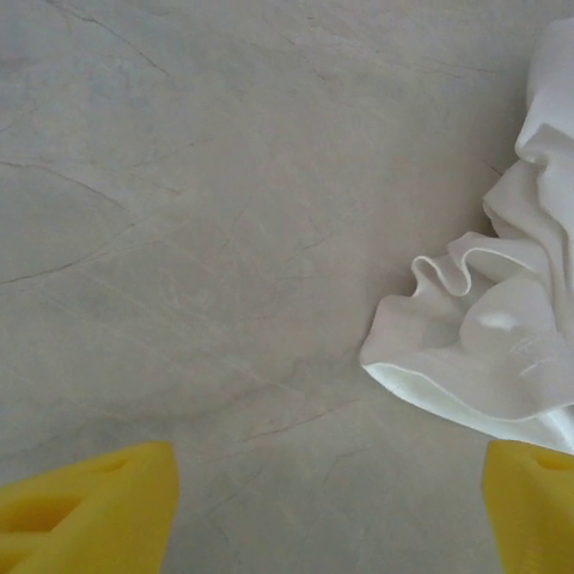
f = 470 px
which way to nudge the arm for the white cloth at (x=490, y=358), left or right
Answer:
Should be right.
